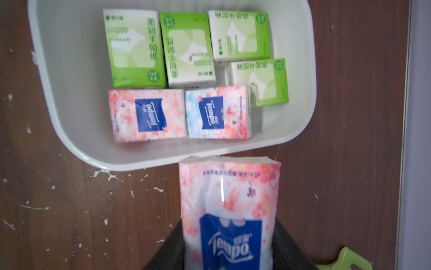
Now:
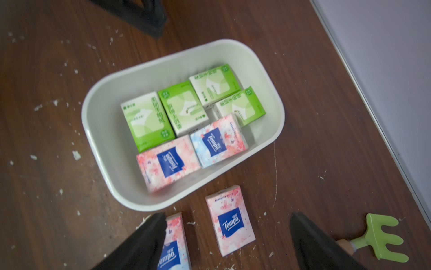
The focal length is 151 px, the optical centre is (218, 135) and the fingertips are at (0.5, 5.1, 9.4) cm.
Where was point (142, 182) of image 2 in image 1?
[109, 126]
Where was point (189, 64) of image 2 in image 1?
out of view
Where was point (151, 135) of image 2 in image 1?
[134, 71]
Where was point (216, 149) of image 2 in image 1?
[211, 123]
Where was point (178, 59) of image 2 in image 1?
out of view
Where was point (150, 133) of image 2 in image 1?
[134, 67]
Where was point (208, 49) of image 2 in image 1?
out of view
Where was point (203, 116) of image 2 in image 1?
[209, 74]
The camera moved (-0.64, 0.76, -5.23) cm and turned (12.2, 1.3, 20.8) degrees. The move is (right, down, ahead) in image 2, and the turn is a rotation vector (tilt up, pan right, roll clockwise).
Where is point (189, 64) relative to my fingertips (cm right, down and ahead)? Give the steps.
In image 1: out of view, so can't triangulate
Estimated depth ≈ 23.9 cm
Right of the camera ≈ -4.7 cm
Down from the camera ≈ -10.6 cm
From the fingertips = (right, down, depth) - fingertips = (-4.7, -10.6, 23.9) - (0.5, 5.1, 9.4) = (-5.2, -15.7, 14.5) cm
Between the fingers? no
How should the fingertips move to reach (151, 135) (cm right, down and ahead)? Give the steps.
In image 1: (134, 71)
Lens distortion: small
Corrected for the turn = (134, 71) rotated by (-12.2, -1.3, -20.8) degrees = (122, 138)
Disparity in x = 122 - 151 = -29 px
Pixels from centre = 122 - 218 = -96 px
Depth = (focal length · move right - pixels from centre · move ahead) / disparity = (151 · (-0.64) - (-96) · (-5.23)) / (-29) = (-96.64 - 502.08) / (-29) = -598.72 / (-29) = 20.6 cm
Right of the camera = (x - centre x) · depth / focal length = (151 - 218) · 20.6 / 151 = -9.1 cm
Down from the camera = (y - centre y) · depth / focal length = (135 - 135) · 20.6 / 151 = 0.0 cm
From the fingertips = (right, down, depth) - fingertips = (-9.1, 0.0, 20.6) - (0.5, 5.1, 9.4) = (-9.6, -5.1, 11.2) cm
Between the fingers? no
